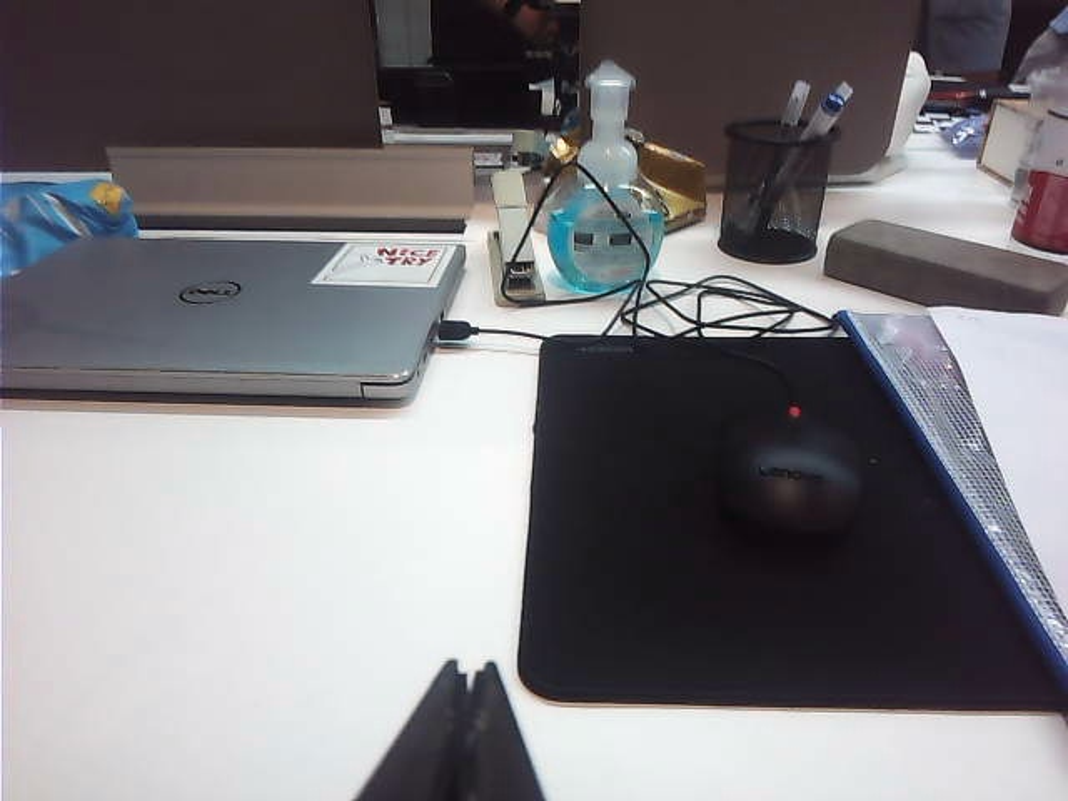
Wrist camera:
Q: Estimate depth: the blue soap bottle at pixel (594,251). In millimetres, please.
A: 563mm
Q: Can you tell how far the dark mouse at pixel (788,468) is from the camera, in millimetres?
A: 335mm
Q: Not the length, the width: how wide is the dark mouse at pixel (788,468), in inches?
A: 2.4in
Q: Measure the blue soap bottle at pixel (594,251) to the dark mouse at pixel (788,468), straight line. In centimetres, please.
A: 27.7cm
